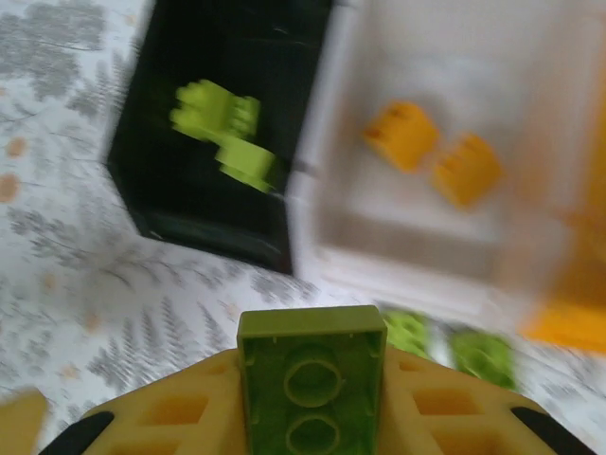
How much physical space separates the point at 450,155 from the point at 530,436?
0.181m

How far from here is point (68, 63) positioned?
341 millimetres

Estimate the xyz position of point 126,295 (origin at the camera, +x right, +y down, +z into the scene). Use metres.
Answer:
(-0.142, 0.054, 0.290)

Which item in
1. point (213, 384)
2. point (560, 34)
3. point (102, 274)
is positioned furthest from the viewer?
point (102, 274)

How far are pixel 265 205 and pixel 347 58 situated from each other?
0.116m

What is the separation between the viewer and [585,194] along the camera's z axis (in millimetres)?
148

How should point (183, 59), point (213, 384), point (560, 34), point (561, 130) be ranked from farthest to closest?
1. point (183, 59)
2. point (560, 34)
3. point (561, 130)
4. point (213, 384)

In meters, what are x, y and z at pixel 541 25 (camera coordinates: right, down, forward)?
(0.128, -0.110, 0.199)

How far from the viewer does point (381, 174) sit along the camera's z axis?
0.814ft

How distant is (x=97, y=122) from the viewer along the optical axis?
322 millimetres

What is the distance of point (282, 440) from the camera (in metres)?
0.084

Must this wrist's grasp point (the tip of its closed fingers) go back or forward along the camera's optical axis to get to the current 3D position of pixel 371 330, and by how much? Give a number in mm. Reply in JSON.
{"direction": "back", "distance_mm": 17}

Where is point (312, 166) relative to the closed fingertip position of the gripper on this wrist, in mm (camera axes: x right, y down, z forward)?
(2, -65, 87)

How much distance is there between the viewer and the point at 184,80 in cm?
25.5

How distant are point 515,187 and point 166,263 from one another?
24.5 centimetres

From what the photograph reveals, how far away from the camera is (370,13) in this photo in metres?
0.210

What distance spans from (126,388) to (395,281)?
22.2 centimetres

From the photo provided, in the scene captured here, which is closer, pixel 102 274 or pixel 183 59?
pixel 183 59

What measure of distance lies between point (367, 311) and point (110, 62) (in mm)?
352

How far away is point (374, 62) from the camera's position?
0.253 meters

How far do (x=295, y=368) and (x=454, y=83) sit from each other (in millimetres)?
231

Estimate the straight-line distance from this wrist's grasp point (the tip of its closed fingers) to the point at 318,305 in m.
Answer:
0.162

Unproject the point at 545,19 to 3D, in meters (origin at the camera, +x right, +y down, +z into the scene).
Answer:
(0.128, -0.111, 0.195)

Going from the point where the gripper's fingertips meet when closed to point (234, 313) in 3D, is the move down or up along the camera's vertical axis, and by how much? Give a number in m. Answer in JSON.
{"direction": "down", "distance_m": 0.026}

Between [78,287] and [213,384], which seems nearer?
[213,384]

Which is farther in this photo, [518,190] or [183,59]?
[183,59]

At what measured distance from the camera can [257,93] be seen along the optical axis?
0.280m
